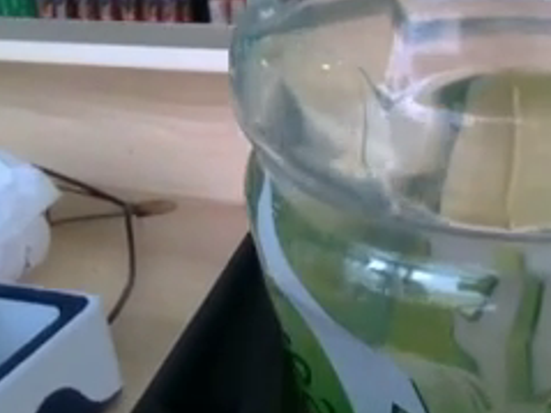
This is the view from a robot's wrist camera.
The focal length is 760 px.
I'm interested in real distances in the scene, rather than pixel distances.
So how far is the point at (185, 303) from the point at (54, 349)?
Answer:
15.5 cm.
Quick one: depth of the point at (54, 349)?
Answer:
42.6 cm.
Camera-to-point at (91, 185) range?
Answer:
81.7 cm.
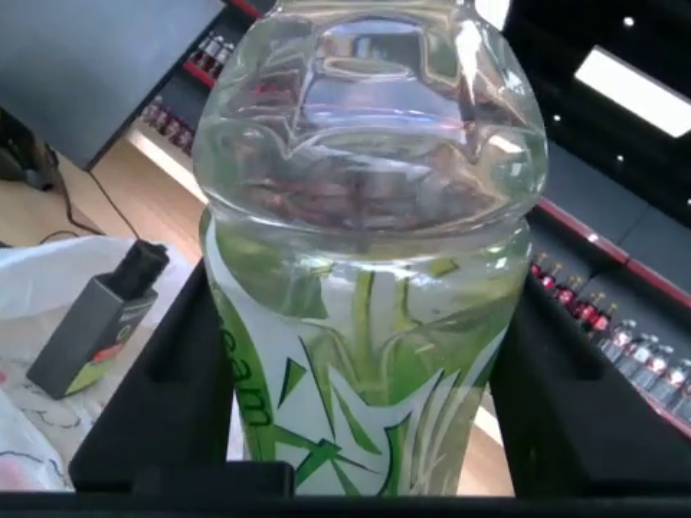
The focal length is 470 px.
So how far is the point at (49, 482) from the point at (13, 157)?
Answer:
60.7 cm.
Quick one: depth of the point at (125, 323)?
Answer:
33.3 cm.
Camera-to-point at (13, 157) range?
Answer:
69.7 cm.
